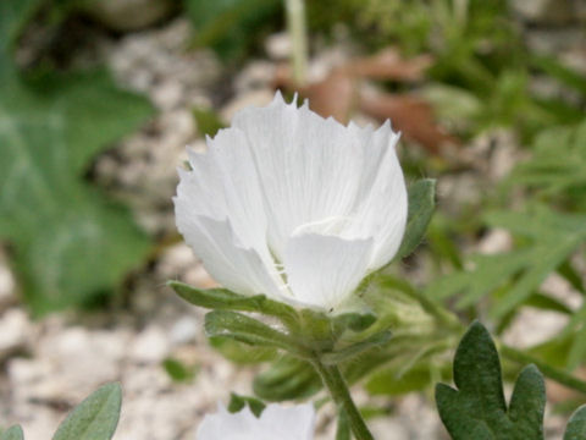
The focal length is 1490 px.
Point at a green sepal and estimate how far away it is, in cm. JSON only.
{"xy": [233, 301], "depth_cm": 22.8}
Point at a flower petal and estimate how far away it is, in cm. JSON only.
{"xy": [302, 165], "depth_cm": 24.5}
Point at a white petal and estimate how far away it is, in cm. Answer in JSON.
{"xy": [227, 216], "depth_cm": 22.5}
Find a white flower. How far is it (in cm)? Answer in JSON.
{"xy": [293, 205], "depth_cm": 24.6}
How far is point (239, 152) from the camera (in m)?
0.241
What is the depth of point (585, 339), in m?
0.353
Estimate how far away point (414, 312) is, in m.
0.327
